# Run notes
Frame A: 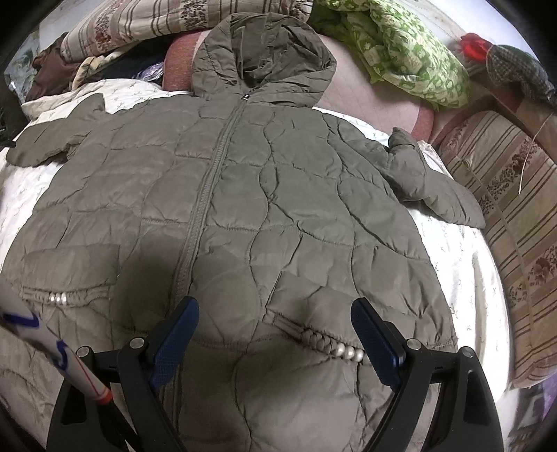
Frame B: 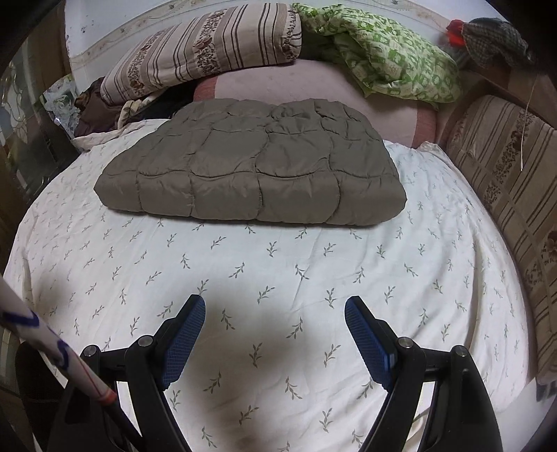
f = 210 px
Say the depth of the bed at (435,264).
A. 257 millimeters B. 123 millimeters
A
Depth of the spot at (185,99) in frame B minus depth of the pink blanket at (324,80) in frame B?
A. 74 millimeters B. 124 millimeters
B
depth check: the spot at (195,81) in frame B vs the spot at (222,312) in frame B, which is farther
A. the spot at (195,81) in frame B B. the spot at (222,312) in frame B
A
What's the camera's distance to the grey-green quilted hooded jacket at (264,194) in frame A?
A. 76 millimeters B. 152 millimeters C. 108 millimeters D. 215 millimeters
D
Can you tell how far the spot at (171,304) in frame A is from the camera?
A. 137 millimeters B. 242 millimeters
A
